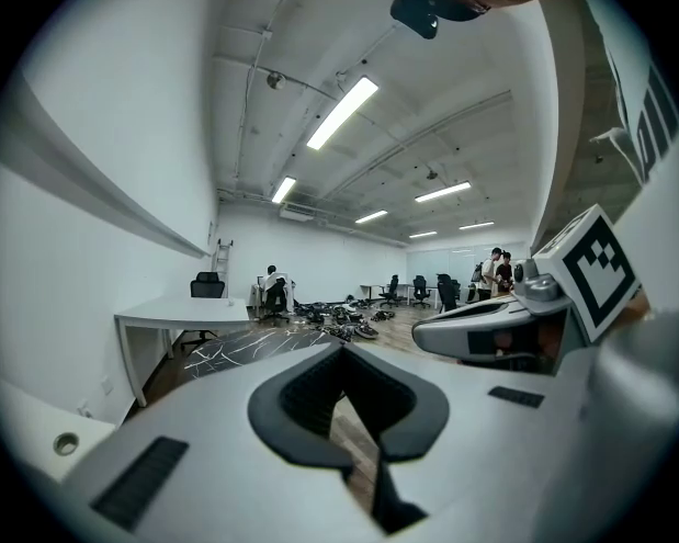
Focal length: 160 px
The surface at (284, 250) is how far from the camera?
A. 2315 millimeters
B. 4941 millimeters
B

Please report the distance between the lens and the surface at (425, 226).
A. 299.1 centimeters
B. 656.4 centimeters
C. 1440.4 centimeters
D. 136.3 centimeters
B

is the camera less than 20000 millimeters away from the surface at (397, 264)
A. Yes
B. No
A

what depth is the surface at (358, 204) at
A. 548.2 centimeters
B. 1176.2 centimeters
A

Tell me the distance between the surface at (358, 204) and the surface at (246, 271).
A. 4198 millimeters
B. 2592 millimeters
A

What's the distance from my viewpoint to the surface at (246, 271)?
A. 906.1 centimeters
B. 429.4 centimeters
B

